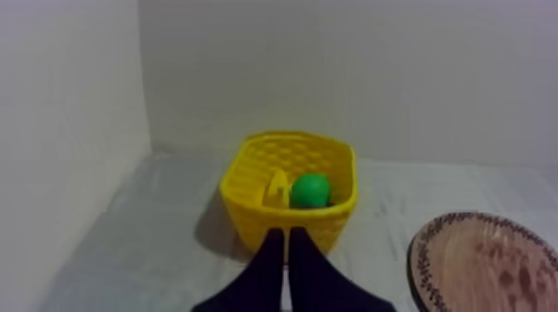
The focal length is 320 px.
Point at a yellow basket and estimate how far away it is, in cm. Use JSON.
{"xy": [248, 178], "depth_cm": 56.3}
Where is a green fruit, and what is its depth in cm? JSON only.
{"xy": [310, 191], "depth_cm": 53.0}
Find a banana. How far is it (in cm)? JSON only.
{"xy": [276, 190], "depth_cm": 56.3}
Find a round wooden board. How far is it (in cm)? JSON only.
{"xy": [490, 265], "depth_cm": 43.4}
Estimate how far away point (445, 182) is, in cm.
65.7
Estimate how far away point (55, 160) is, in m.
0.414
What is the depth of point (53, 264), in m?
0.397
